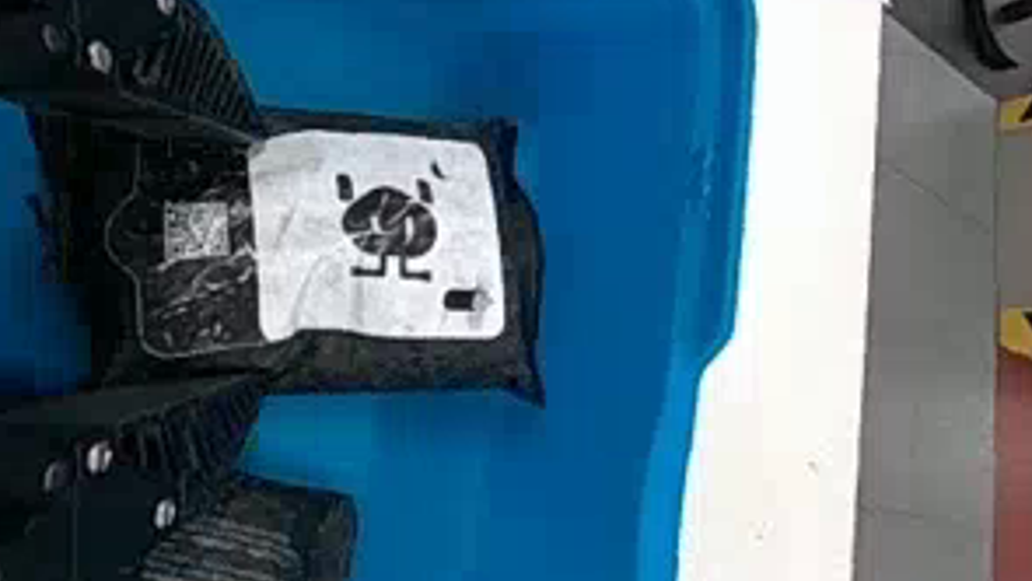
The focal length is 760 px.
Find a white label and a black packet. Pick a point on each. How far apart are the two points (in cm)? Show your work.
White label: at (376, 208), depth ≈ 20.7 cm
Black packet: at (313, 264), depth ≈ 19.7 cm
Difference in the image plane ≈ 2.1 cm
Depth difference = 20.7 - 19.7 = 1.0 cm
Total distance = √(difference in the image plane² + depth difference²) = √(2.1² + 1.0²) = 2.3 cm
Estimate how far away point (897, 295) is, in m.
1.78
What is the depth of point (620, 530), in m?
0.20
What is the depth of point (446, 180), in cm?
22.0
